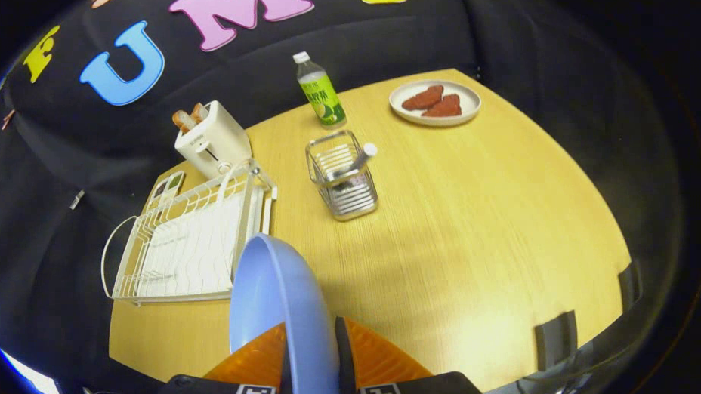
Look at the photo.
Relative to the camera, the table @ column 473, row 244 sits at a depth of 29.1 centimetres.
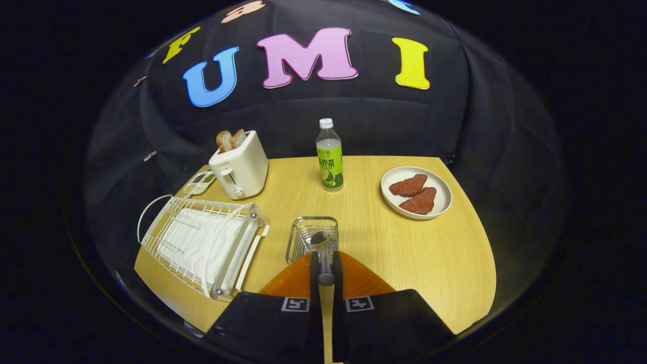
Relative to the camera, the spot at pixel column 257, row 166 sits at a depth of 46.0 centimetres.
